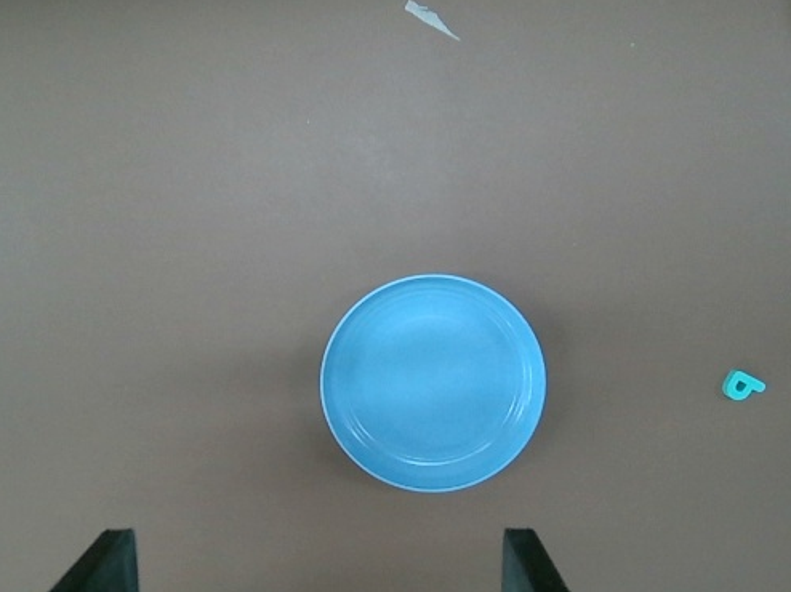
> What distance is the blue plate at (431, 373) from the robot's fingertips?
40.7 cm
